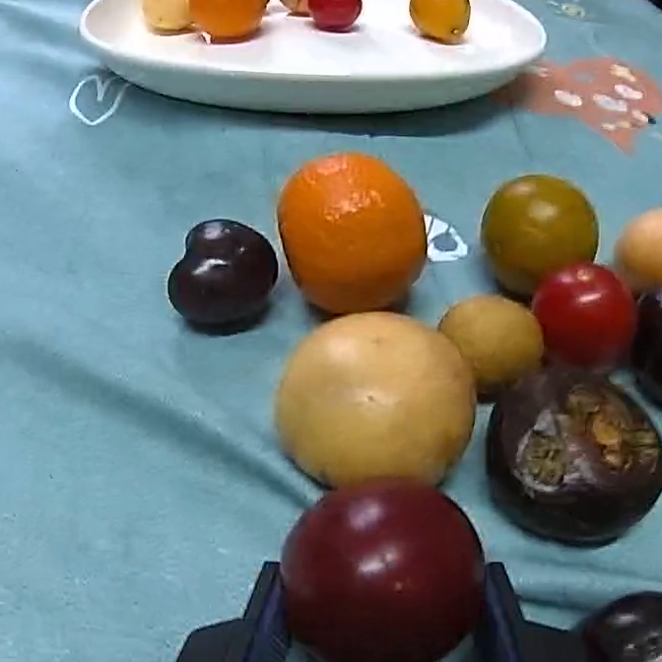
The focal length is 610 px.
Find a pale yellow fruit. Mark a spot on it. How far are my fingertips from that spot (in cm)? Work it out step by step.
Where the fingertips would meet: pixel (379, 579), depth ≈ 13.1 cm
Pale yellow fruit: pixel (377, 390), depth ≈ 12.5 cm
Ahead = object depth − fingertip depth = 12.5 − 13.1 = -0.6 cm
Right of the fingertips ≈ 0.0 cm
Down from the fingertips ≈ -4.1 cm
Total distance = √(ahead² + right² + down²) = √((-0.6)² + 0.0² + (-4.1)²) = 4.1 cm
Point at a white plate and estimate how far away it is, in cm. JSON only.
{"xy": [405, 75], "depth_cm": 21.0}
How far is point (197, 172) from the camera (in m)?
0.21
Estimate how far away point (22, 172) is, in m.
0.21
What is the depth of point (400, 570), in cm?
9.9
